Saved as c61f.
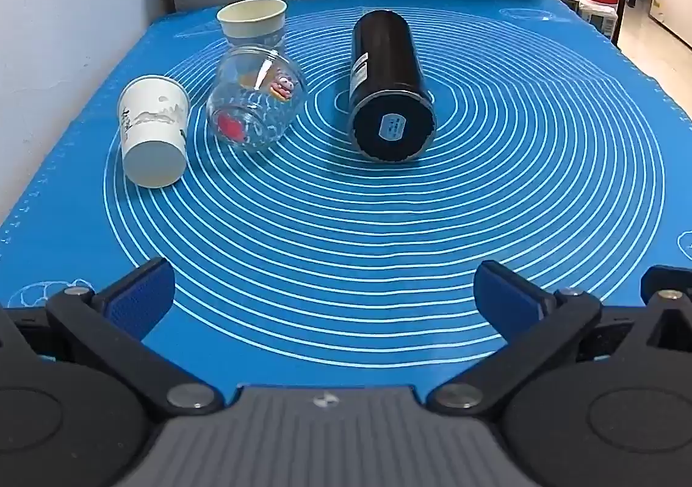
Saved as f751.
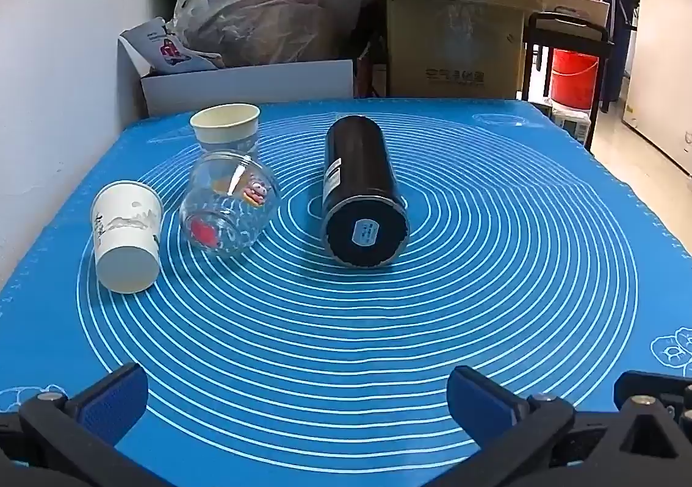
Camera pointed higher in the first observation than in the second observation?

no

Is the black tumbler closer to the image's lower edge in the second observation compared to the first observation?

yes

